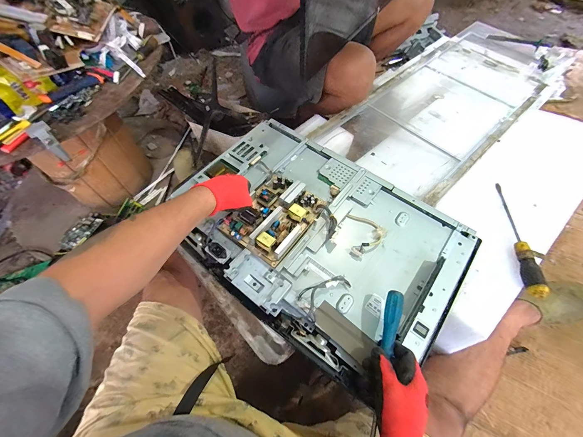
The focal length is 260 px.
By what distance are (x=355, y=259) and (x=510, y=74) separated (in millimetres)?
953

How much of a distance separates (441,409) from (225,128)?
1.10 m

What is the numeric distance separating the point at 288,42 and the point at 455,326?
0.92 m

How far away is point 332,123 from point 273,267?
20.40 inches

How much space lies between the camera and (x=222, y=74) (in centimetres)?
149.1

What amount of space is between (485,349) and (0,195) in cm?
176.8

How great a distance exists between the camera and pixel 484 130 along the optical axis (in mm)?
787

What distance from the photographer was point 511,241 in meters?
0.57

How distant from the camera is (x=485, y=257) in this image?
1.865ft

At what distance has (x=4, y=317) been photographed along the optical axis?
231 mm

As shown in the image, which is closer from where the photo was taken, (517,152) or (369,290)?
(369,290)

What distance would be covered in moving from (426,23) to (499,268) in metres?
1.53

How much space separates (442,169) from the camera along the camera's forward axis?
0.71 metres

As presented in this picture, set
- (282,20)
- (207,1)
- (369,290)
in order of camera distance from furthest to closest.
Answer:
(207,1) → (282,20) → (369,290)

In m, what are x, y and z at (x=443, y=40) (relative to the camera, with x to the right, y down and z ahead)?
(0.632, -0.741, 1.072)

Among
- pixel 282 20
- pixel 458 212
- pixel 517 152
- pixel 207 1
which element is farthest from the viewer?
pixel 207 1

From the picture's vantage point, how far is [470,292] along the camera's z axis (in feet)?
1.75

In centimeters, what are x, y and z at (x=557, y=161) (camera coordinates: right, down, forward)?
(73.9, -15.7, 71.7)

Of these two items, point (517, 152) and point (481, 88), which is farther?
point (481, 88)

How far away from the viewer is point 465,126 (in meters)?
0.80

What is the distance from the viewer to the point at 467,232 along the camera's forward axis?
0.56 meters

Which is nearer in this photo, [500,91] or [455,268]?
[455,268]

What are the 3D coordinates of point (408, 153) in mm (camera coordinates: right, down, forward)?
(340, -188, 747)
